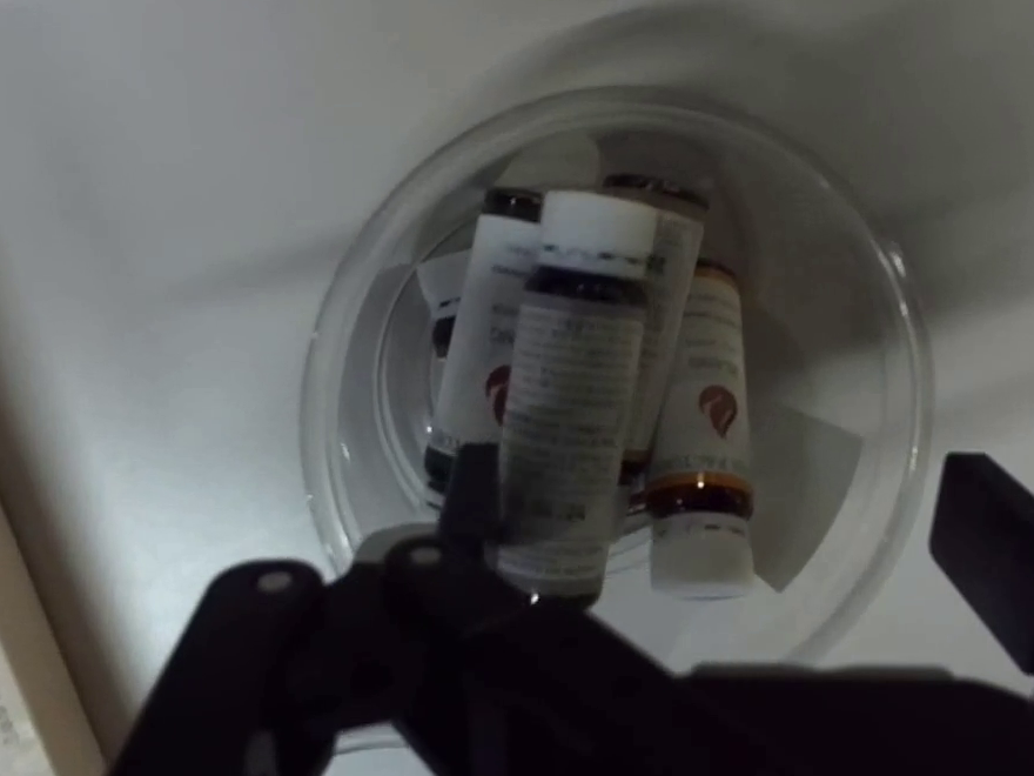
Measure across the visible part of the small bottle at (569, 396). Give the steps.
True size: about 2.4 cm
Edges: (509, 388), (630, 405)
Apparent size = sqrt((630 - 509)^2 + (405 - 388)^2) = 122 px
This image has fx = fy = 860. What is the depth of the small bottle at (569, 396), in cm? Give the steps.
Distance from the camera = focal length * true size / apparent size = 860 * 2.4 / 122 = 16.9 cm
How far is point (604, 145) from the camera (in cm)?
21.9
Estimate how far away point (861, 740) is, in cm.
8.7
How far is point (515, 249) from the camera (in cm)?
17.4
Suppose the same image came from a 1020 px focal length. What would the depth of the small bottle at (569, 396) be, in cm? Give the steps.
Distance from the camera = focal length * true size / apparent size = 1020 * 2.4 / 122 = 20.1 cm
